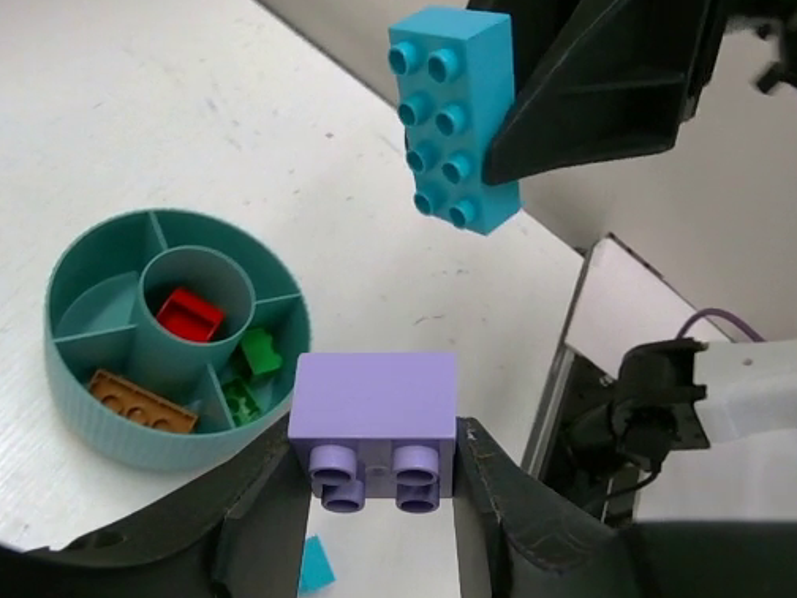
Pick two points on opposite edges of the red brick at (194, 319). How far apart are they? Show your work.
Physical size ≈ 3.6 cm
Opposite edges: (163, 301), (217, 333)
Size in the image = sqrt((217 - 163)^2 + (333 - 301)^2) = 63 px
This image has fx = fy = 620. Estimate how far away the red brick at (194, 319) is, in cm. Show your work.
Depth = focal length * physical size / size in the image = 620 * 3.6 / 63 = 35.4 cm
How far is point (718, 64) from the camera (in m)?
0.592
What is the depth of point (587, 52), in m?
0.190
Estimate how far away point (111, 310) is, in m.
0.408
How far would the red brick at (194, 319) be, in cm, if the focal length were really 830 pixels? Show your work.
Depth = focal length * physical size / size in the image = 830 * 3.6 / 63 = 47.4 cm
